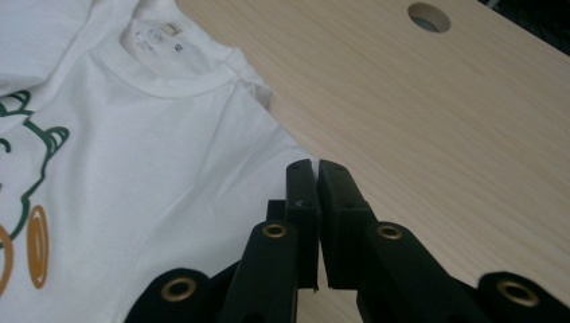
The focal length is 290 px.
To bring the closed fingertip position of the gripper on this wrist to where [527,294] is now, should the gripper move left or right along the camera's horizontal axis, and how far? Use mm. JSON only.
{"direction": "right", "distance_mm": 37}

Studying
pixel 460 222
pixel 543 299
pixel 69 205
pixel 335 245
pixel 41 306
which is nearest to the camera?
pixel 543 299

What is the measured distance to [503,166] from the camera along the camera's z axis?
233mm

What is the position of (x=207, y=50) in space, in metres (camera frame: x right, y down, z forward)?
(-0.063, -0.091, 0.240)

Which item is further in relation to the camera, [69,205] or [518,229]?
[518,229]

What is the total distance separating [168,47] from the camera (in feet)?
0.773

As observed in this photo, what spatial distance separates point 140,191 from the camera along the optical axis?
0.180 metres

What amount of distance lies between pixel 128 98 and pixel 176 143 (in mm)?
51

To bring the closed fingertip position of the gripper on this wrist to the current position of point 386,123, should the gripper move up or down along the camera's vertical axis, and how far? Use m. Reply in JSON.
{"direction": "up", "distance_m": 0.037}

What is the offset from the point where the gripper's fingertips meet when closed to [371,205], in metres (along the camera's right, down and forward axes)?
(0.050, 0.023, 0.087)

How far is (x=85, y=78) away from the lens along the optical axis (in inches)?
8.23

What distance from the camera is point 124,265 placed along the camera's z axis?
0.523ft

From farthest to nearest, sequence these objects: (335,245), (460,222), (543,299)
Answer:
1. (460,222)
2. (335,245)
3. (543,299)

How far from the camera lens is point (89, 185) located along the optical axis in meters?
0.177

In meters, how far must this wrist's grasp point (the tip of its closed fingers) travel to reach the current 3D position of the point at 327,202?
0.025

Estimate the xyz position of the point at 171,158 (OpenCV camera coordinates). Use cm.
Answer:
(-7.5, -0.2, 19.2)

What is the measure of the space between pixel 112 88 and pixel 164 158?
0.069 meters

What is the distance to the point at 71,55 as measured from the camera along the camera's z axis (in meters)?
0.220

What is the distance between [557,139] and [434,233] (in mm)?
166

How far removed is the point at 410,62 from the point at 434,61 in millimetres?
28

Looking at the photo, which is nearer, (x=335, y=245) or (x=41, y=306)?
(x=335, y=245)

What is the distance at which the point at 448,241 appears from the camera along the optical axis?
195 millimetres

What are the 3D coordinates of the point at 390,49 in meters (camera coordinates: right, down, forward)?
(0.102, -0.108, 0.280)

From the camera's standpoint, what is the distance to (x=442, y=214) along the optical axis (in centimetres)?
20.4

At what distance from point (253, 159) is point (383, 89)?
0.136 meters

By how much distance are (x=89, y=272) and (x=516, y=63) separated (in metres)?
0.407

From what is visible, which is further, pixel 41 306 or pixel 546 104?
pixel 546 104
